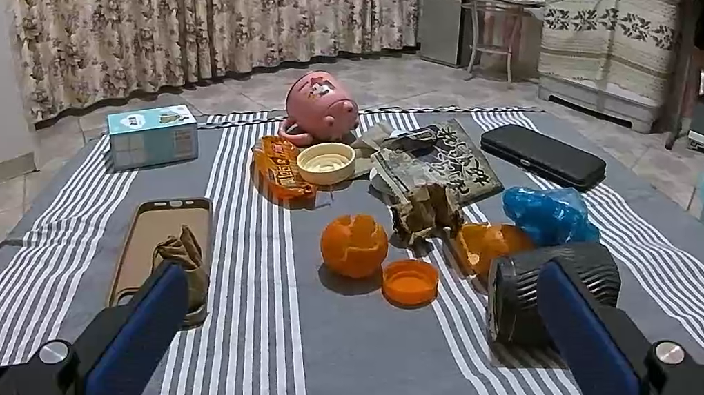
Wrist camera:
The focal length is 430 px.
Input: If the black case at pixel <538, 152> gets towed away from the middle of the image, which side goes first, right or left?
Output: Right.
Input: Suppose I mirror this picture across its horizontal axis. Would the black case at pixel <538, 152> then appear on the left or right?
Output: Right.
